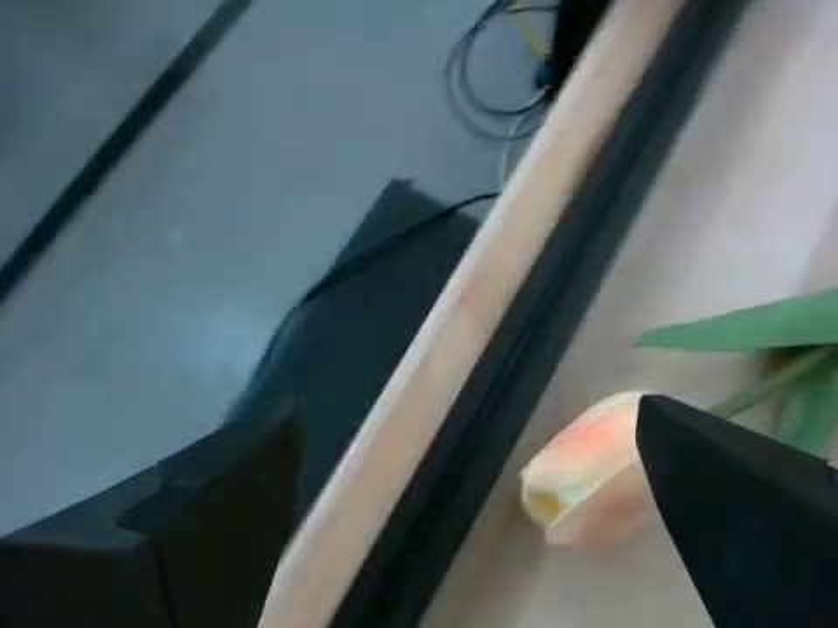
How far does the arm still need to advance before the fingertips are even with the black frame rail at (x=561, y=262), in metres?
0.067 m
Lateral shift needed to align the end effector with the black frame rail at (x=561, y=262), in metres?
0.030 m right
